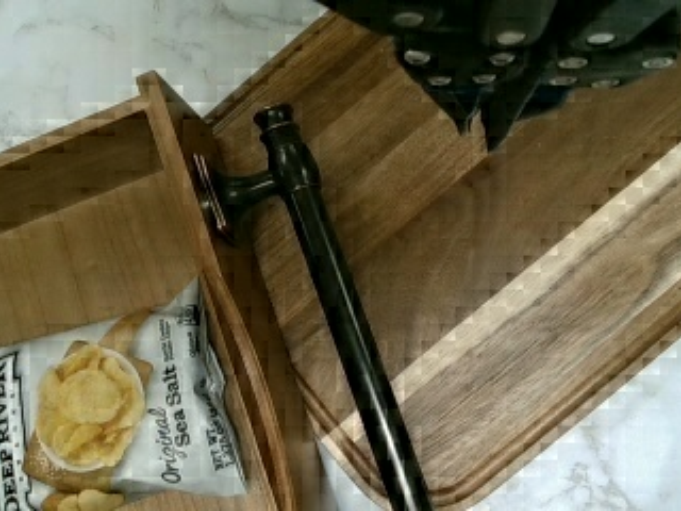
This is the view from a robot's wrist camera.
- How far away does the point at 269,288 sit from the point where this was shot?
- 442 millimeters.
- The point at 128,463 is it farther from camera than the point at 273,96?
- No.
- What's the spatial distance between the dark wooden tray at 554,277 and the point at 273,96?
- 227 millimeters.
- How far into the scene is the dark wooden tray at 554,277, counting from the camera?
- 417 millimeters.
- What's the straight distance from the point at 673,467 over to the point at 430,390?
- 155 millimeters.
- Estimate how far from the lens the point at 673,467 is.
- 405 millimeters.
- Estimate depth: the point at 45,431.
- 391 millimeters.
